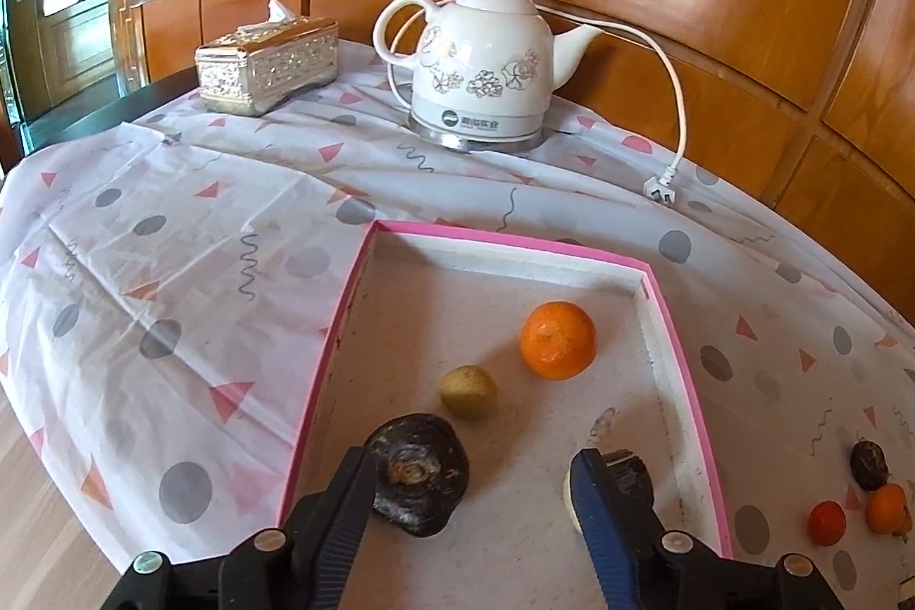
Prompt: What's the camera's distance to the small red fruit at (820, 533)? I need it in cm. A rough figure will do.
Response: 18cm from the camera.

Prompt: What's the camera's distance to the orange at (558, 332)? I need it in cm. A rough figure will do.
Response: 21cm from the camera.

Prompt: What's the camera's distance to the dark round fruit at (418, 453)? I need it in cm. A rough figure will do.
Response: 17cm from the camera.

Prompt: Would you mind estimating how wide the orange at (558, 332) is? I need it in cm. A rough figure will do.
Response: It's about 4cm across.

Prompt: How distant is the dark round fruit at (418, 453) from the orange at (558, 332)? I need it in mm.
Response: They're about 93mm apart.

